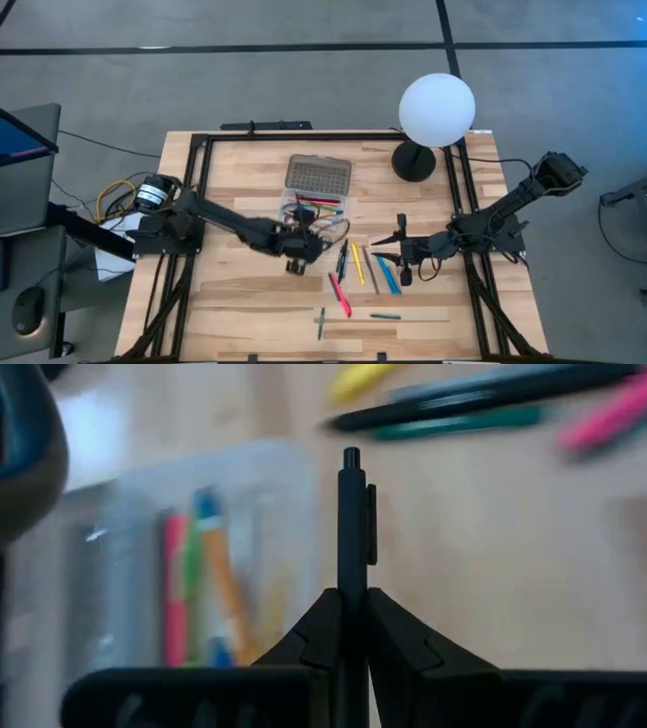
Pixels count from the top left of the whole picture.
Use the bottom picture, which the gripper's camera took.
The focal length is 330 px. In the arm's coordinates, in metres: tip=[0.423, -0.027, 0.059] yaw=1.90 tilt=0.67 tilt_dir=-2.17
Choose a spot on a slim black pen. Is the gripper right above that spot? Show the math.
Slim black pen: at (353, 516)
Spot straight below the gripper: (398, 605)
Gap right in the picture ~ 0.002 m
Gap up in the picture ~ 0.028 m
Picture right, in the arm's axes = (cos(yaw), sin(yaw)) = (cos(1.90), sin(1.90)) = (-0.323, 0.946)
Picture up, in the arm's axes = (-sin(yaw), cos(yaw)) = (-0.946, -0.323)
Move = gap right * picture right + gap up * picture up = 0.002 * (-0.323, 0.946) + 0.028 * (-0.946, -0.323) = (-0.027, -0.007) m
New position = tip + move = (0.423, -0.027) + (-0.027, -0.007) = (0.396, -0.034) m
Distance to move = sqrt((-0.027)**2 + (-0.007)**2) = 0.028 m
Lined up (within 0.02 m)? 0.028 >= 0.02, so no
